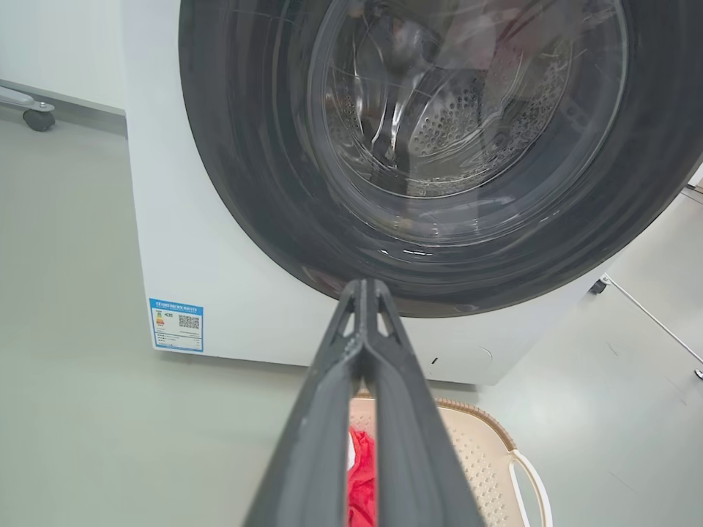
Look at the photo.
<question>Checking: how far is the basket located at (477, 454) from my camera right now?
[A] 48.0 cm [B] 26.1 cm</question>
<answer>[A] 48.0 cm</answer>
<question>Let me know the depth of pixel (457, 58).
[A] 35.3 cm [B] 19.1 cm</question>
<answer>[A] 35.3 cm</answer>
<question>Compute the norm of the vector from pixel (368, 66) to pixel (679, 506).
[A] 52.1 cm [B] 101.3 cm</question>
<answer>[B] 101.3 cm</answer>
